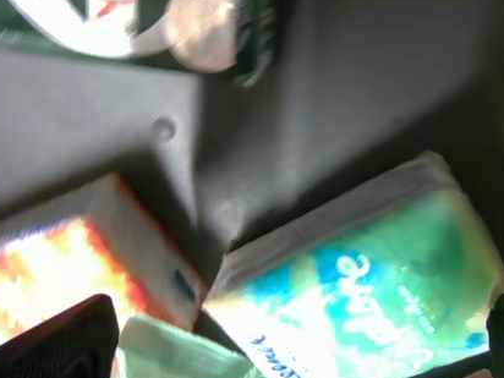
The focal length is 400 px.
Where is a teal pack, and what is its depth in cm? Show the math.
Position in the image: (365, 311)
Endpoints: (251, 358), (487, 234)
Size in the image = √((487 - 251)² + (358 - 234)²) = 267 px
Real size ≈ 7.0 cm
Depth = focal length · real size / size in the image = 400 · 7.0 / 267 = 10.5 cm
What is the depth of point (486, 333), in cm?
9.5
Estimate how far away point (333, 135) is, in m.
0.112
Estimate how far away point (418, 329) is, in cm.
9.7
